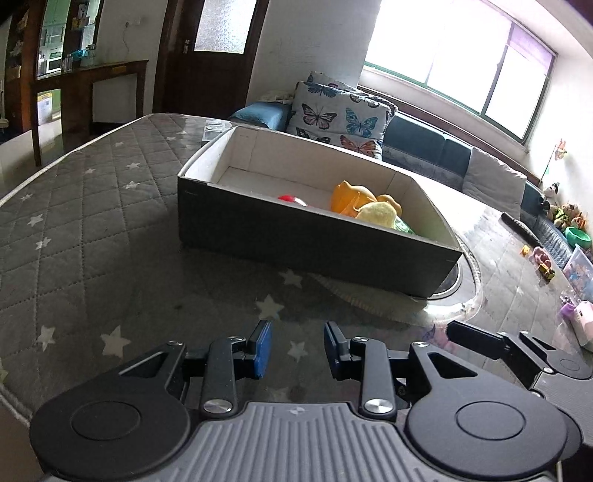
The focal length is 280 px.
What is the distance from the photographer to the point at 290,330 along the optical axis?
0.214 meters

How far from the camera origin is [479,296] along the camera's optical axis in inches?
12.37

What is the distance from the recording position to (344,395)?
0.592 ft

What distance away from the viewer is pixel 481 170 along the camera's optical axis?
5.430ft

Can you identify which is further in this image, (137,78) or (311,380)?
(137,78)

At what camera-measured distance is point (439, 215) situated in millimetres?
296

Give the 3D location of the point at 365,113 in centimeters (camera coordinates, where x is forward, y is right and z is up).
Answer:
(148.3, 41.0, 90.5)

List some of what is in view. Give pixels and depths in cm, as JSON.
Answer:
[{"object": "orange toy", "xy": [348, 194], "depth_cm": 31.1}, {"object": "yellow plush", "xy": [378, 215], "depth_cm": 26.7}, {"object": "black cardboard box", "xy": [296, 237], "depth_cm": 23.7}, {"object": "grey star-quilted cover", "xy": [92, 222], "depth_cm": 24.6}, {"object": "remote", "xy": [213, 128], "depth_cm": 50.7}]

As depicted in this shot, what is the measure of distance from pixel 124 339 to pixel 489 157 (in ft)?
7.509

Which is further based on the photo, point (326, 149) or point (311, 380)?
point (326, 149)

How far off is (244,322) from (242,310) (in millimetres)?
11

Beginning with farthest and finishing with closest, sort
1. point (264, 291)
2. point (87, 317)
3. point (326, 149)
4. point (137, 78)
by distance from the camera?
point (137, 78) → point (326, 149) → point (264, 291) → point (87, 317)

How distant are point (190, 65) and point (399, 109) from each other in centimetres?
184.3

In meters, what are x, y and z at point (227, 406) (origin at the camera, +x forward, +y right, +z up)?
(0.062, -0.018, -0.037)

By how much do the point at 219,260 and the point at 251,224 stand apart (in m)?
0.051

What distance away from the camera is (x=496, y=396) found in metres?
0.055

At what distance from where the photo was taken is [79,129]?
6.102 feet

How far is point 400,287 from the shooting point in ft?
0.906
